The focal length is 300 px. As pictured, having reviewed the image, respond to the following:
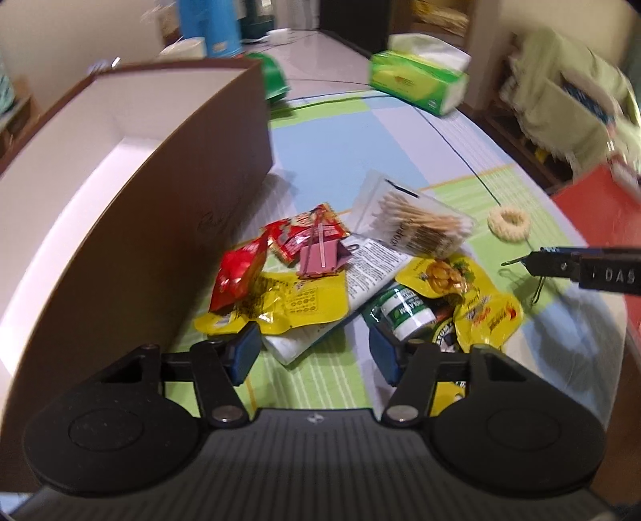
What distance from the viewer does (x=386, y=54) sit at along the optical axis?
0.379 m

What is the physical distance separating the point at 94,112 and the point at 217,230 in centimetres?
25.5

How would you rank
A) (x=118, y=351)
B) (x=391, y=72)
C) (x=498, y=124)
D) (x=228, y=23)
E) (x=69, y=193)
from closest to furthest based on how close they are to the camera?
1. (x=118, y=351)
2. (x=69, y=193)
3. (x=391, y=72)
4. (x=228, y=23)
5. (x=498, y=124)

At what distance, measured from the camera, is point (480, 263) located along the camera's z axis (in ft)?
0.798

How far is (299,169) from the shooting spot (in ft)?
1.017

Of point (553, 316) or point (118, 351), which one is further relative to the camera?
point (553, 316)

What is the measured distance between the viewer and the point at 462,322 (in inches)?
7.51

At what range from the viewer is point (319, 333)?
19.2 centimetres

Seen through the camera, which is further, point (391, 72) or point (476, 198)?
point (391, 72)

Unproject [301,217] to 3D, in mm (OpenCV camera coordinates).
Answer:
(-12, -32, 251)

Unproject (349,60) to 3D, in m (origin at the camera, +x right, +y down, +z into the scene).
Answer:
(0.070, -0.403, 0.521)

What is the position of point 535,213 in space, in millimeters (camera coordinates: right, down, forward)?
(260, -49, 281)

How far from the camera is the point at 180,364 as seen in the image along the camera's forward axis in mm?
86

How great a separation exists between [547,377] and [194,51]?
0.672 meters

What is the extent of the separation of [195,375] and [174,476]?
4.0 centimetres

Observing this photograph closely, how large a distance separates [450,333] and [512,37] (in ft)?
7.184

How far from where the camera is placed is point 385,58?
381 mm

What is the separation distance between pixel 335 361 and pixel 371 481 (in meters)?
0.162

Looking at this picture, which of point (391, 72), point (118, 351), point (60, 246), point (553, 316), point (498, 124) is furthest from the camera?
point (498, 124)

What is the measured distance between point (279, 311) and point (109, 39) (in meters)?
1.322

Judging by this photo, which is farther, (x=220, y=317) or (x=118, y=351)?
(x=220, y=317)

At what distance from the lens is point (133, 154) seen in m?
0.319

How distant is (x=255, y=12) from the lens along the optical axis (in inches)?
21.83
